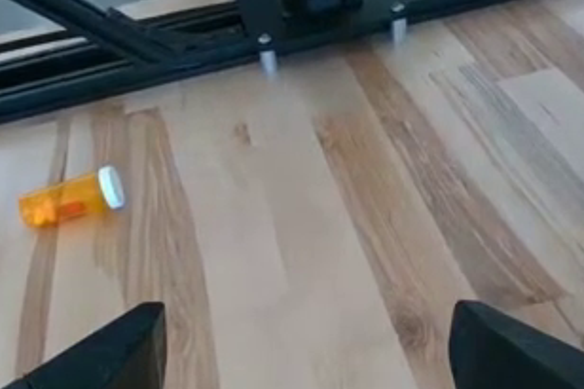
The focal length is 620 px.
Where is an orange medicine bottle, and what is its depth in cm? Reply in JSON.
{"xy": [88, 194], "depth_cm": 39.6}
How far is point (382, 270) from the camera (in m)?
0.327
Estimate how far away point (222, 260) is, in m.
0.352
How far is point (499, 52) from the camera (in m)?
0.456
